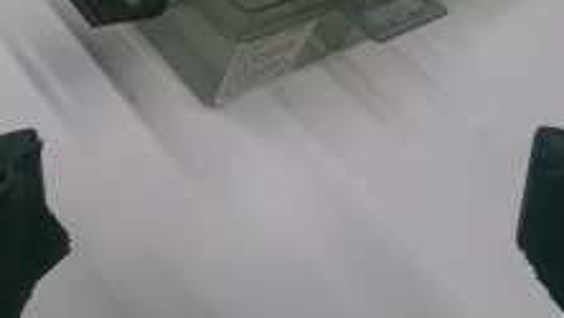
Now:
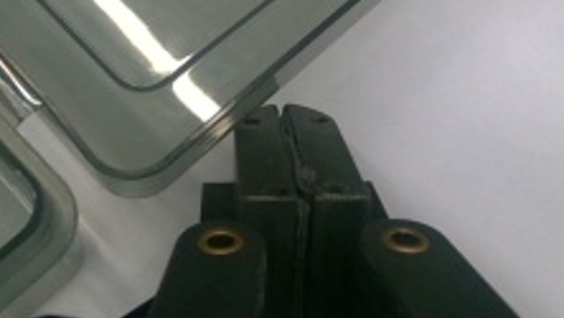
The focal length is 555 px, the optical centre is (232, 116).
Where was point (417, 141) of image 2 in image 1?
[530, 23]
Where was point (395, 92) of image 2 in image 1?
[518, 7]
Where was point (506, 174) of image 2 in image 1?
out of view
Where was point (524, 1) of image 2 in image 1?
out of view
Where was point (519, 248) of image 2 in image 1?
out of view
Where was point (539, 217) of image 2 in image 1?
out of view
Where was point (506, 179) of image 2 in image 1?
out of view
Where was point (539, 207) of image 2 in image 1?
out of view
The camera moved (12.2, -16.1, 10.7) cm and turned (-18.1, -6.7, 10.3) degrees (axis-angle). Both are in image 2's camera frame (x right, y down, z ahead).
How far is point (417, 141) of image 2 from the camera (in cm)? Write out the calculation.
Match in image 1: (530, 23)
Lens distortion: small
Without the rotation = (530, 23) rotated by (18.1, 6.7, -10.3) degrees = (625, -264)
Parallax in y = -264 - 141 = -405 px
Pixels from centre = -264 - 116 = -380 px
Depth = (focal length · move down - pixels from centre · move ahead) / parallax = (555 · (-16.1) - (-380) · 10.7) / (-405) = (-8935.5 - (-4066)) / (-405) = -4869.5 / (-405) = 12.0 cm
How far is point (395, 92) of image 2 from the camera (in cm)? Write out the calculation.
Match in image 1: (518, 7)
Lens distortion: small
Without the rotation = (518, 7) rotated by (18.1, 6.7, -10.3) degrees = (609, -283)
Parallax in y = -283 - 92 = -375 px
Pixels from centre = -283 - 116 = -399 px
Depth = (focal length · move down - pixels from centre · move ahead) / parallax = (555 · (-16.1) - (-399) · 10.7) / (-375) = (-8935.5 - (-4269.3)) / (-375) = -4666.2 / (-375) = 12.4 cm
